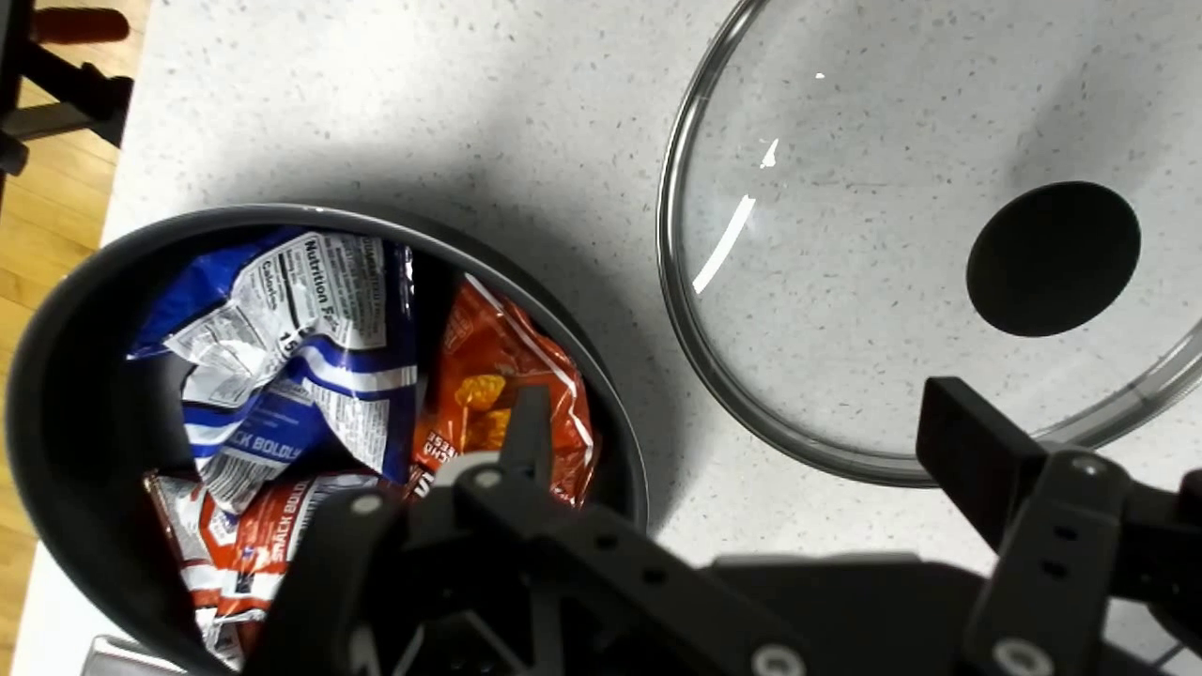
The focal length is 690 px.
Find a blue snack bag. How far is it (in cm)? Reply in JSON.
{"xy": [282, 313], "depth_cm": 27.8}
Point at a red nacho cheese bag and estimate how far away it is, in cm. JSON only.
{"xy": [499, 358], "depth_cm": 30.1}
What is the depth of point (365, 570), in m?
0.09
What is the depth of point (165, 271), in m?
0.31
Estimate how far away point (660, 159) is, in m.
0.30
